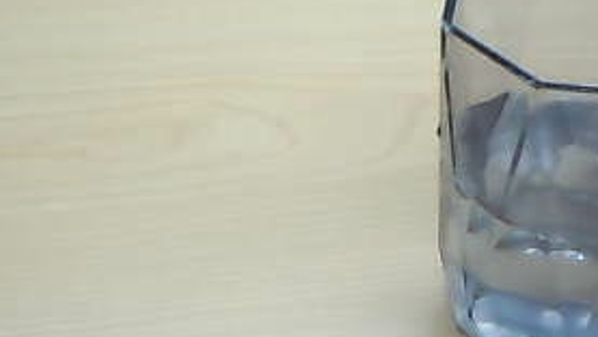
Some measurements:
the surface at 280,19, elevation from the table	0.0 centimetres
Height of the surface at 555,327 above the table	2.4 centimetres
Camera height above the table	21.3 centimetres
